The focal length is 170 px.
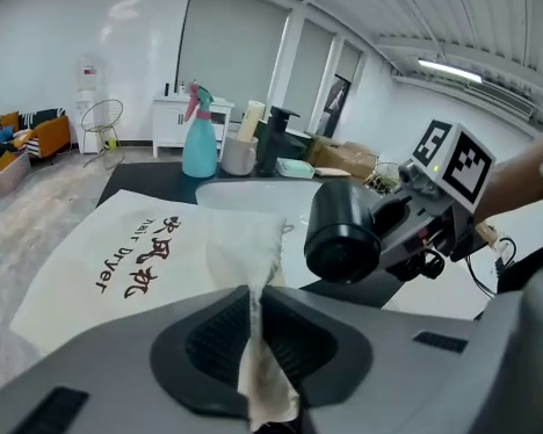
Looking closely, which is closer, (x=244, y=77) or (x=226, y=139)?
(x=226, y=139)

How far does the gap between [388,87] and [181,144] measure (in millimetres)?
4629

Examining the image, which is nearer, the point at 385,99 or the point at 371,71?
the point at 371,71

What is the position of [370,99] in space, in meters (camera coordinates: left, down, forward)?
(-2.280, -2.555, 3.183)

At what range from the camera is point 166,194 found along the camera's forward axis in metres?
0.299

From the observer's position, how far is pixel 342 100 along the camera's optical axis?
10.408ft

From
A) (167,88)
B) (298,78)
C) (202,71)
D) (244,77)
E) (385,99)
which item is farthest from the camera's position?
(385,99)

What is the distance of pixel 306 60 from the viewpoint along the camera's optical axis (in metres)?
2.356

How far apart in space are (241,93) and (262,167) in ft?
8.640

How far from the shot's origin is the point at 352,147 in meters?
2.764

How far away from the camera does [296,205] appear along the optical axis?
40.4 cm

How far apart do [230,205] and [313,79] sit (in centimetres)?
346.7

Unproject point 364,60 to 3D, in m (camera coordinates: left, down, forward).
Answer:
(-1.991, -3.076, 2.576)

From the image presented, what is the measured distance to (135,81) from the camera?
1466mm

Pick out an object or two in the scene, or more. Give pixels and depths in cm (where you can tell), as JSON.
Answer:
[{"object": "bag", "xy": [152, 250]}, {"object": "hair dryer", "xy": [349, 233], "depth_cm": 13.3}]

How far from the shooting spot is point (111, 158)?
1586 mm

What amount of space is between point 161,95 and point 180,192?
2.490m

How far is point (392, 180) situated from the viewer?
8.787ft
